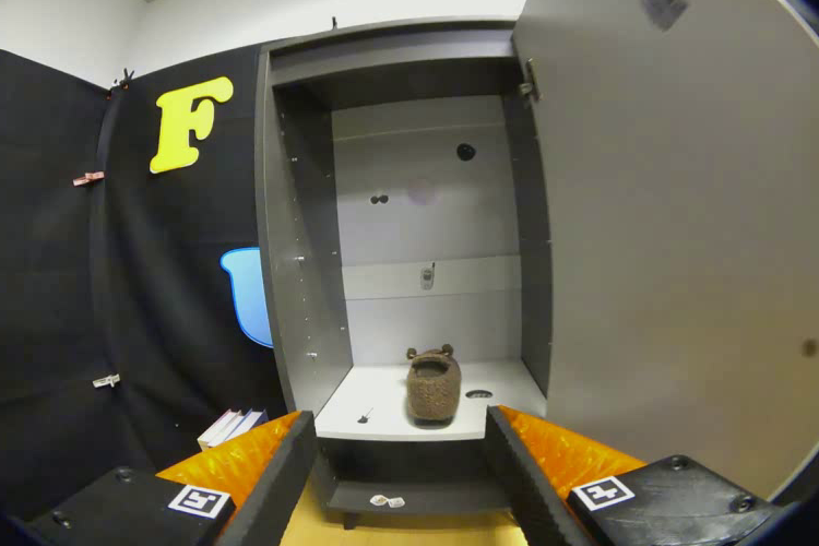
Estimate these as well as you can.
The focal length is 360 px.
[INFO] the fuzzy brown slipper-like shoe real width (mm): 70
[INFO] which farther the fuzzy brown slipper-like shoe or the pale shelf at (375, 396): pale shelf
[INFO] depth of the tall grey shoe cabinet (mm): 473
